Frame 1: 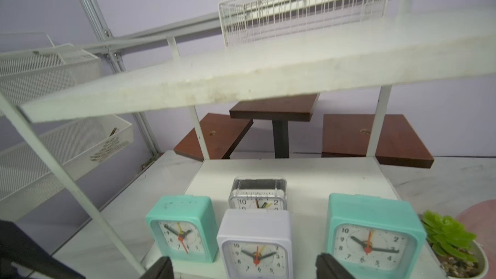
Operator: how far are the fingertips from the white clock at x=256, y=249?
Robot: 6.5 cm.
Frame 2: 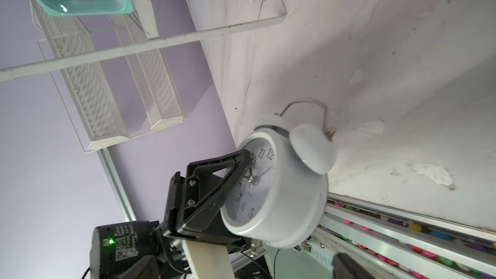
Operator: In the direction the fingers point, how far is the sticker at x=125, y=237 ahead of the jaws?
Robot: 7.8 cm.
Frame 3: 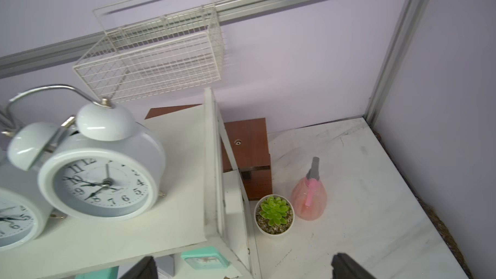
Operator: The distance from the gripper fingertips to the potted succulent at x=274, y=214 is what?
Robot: 31.3 cm.
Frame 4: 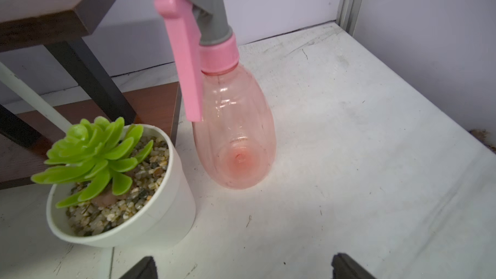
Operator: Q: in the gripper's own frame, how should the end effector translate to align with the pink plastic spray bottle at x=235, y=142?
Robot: 0.7 cm left; 3.0 cm up.
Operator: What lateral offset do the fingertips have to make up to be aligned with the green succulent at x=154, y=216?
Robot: 6.0 cm left.
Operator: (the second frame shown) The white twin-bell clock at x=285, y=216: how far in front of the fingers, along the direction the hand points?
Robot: 3.0 cm.
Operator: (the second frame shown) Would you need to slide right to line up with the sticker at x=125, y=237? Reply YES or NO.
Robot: NO.
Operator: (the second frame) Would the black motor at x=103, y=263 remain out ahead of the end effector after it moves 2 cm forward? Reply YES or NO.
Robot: YES.
